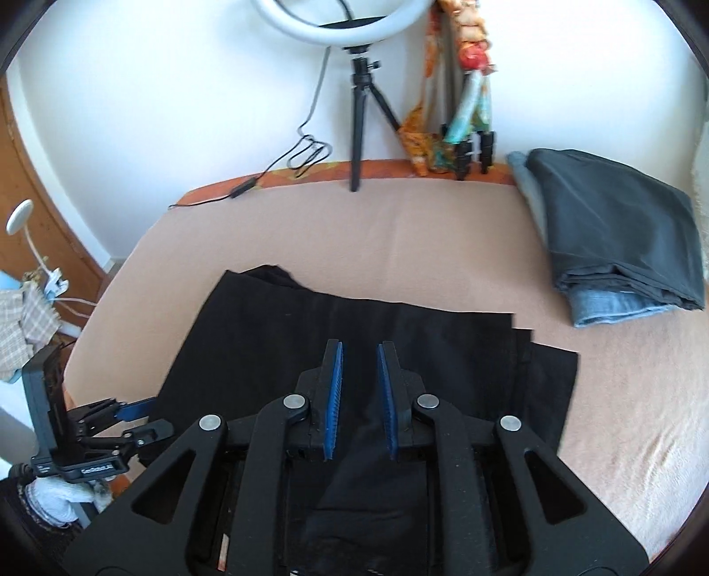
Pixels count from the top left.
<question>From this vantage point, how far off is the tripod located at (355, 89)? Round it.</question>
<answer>The camera is separated from the tripod located at (355, 89) by 33 cm.</answer>
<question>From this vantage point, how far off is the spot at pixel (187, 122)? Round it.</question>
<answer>The camera is separated from the spot at pixel (187, 122) by 47 cm.</answer>
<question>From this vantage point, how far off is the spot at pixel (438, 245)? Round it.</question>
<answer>The camera is separated from the spot at pixel (438, 245) by 30 cm.</answer>
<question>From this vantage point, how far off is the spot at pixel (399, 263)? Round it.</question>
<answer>The camera is separated from the spot at pixel (399, 263) by 30 cm.</answer>
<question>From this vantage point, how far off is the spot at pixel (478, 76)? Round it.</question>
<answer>The camera is separated from the spot at pixel (478, 76) by 24 cm.</answer>
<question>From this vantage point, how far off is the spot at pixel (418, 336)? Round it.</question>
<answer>The camera is separated from the spot at pixel (418, 336) by 21 cm.</answer>
